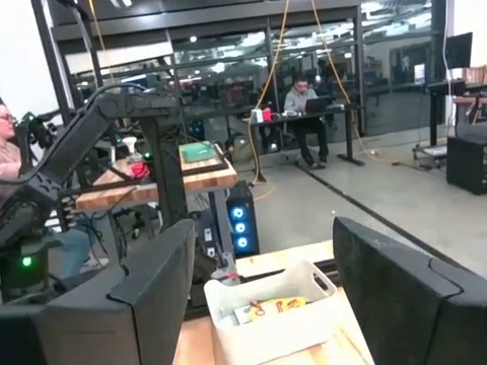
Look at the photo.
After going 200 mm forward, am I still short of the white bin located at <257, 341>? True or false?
True

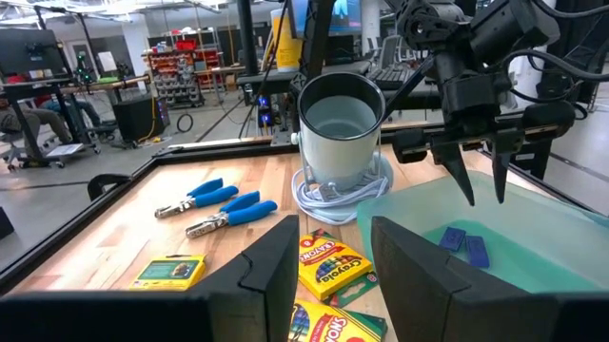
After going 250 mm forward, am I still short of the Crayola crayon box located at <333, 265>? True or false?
False

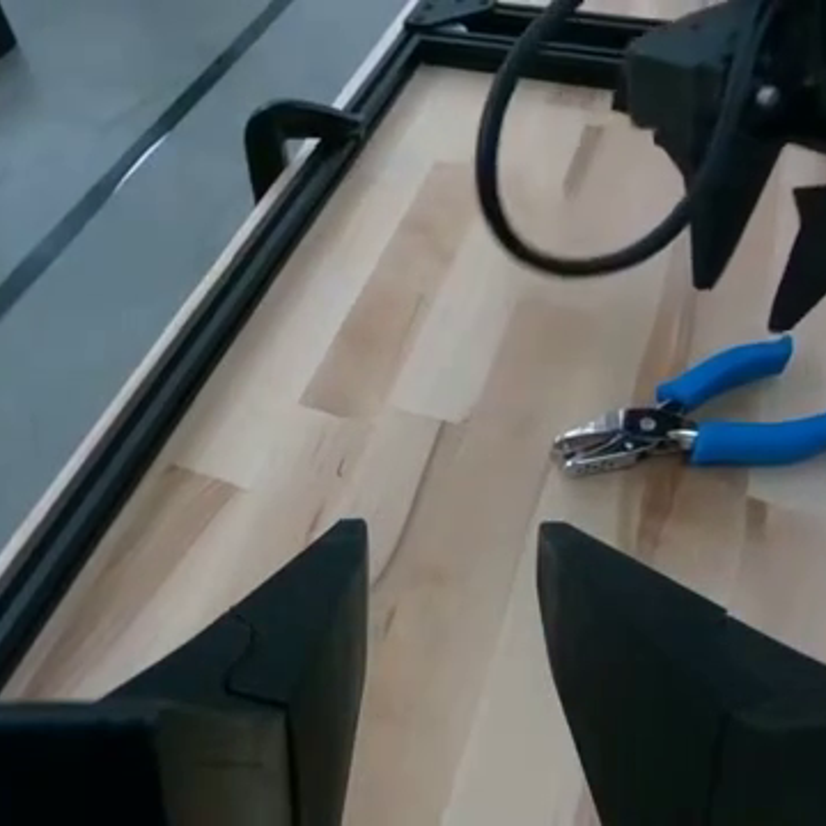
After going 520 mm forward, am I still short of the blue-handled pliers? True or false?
False

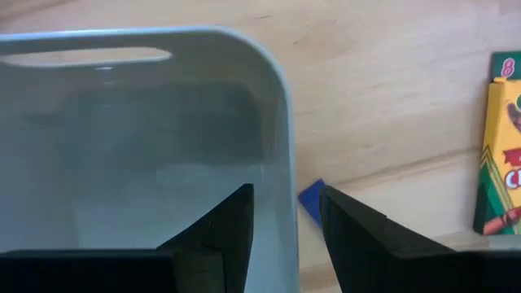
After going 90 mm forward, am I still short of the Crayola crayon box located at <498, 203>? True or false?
False

